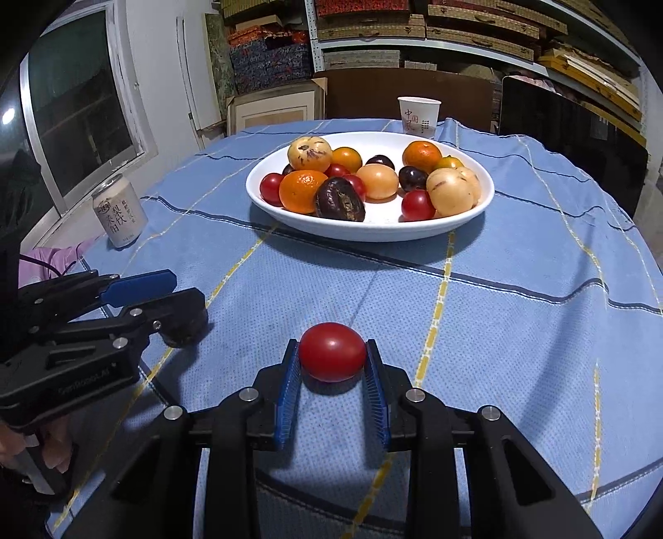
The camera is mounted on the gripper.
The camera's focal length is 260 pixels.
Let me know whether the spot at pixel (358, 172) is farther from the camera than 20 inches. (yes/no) no
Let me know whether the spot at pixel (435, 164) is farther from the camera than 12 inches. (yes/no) no
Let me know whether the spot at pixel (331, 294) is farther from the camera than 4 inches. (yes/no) yes
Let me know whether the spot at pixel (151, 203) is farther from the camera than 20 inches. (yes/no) no
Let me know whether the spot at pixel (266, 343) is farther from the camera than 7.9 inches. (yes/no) no
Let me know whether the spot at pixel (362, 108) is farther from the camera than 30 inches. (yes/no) yes
